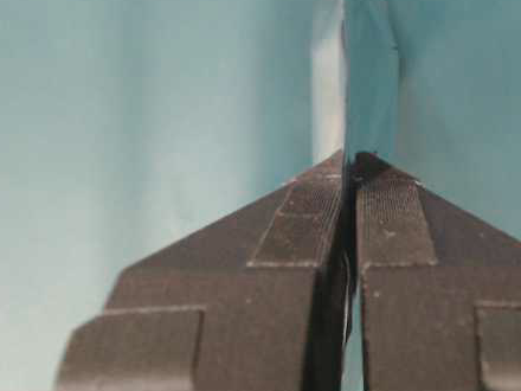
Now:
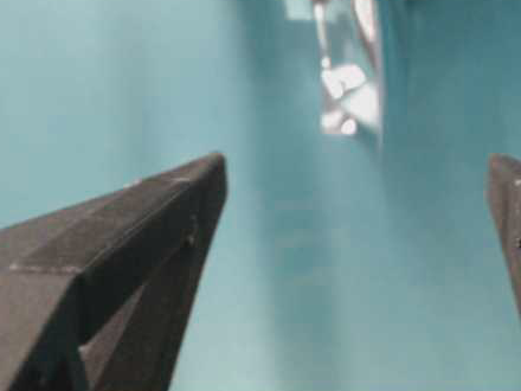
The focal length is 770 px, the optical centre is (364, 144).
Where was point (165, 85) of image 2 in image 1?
[151, 126]
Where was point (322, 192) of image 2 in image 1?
hidden
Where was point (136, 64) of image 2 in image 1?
[119, 95]
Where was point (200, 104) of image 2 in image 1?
[191, 155]
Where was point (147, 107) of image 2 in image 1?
[127, 146]
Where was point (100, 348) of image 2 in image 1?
on the gripper
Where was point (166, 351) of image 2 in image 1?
on the gripper
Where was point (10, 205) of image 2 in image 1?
out of view
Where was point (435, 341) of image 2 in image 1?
out of view
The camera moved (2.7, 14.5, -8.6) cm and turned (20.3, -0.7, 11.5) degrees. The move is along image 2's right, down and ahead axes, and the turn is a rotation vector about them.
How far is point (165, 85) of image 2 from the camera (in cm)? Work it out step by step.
Match in image 1: (151, 126)
Lens distortion: small
Corrected for the turn = (151, 126) rotated by (-20.3, 0.7, -11.5) degrees = (177, 453)
Disparity in y = 453 - 85 = 368 px
Pixels from centre = 453 - 144 = 309 px
Depth = (focal length * move down - pixels from centre * move ahead) / disparity = (770 * 14.5 - 309 * (-8.6)) / 368 = (11165 - (-2657.4)) / 368 = 13822.4 / 368 = 37.6 cm
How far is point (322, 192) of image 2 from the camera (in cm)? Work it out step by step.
Match in image 1: hidden, so can't triangulate
Depth ≈ 37.6 cm
